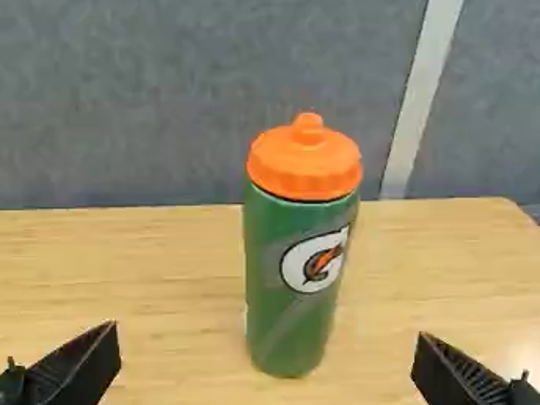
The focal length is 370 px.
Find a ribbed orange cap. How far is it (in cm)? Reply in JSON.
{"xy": [305, 159], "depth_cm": 21.0}
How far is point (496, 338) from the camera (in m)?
0.373
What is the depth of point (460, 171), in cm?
57.7
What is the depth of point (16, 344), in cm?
34.8
